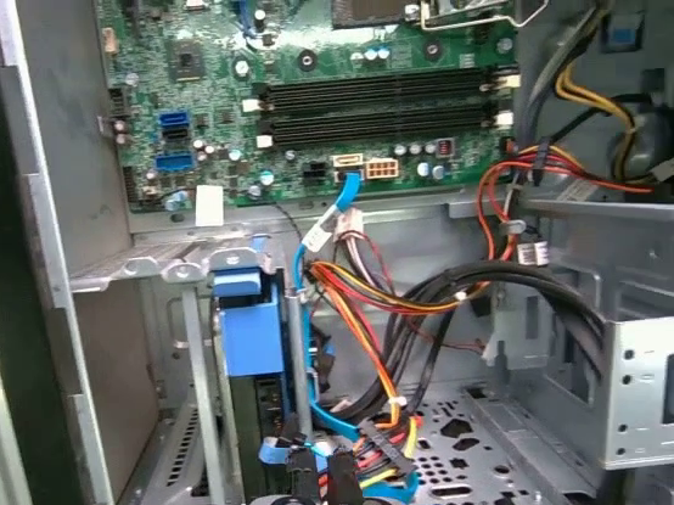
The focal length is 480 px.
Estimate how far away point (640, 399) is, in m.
0.184
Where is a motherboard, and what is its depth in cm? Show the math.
Position in the image: (258, 100)
Edges: (111, 105), (510, 105)
Size in the image = 510 - 111 = 399 px
Physical size ≈ 23.9 cm
Depth = focal length × physical size / size in the image = 480 × 23.9 / 399 = 28.8 cm
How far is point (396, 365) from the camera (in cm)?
28.5
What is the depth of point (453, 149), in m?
0.300
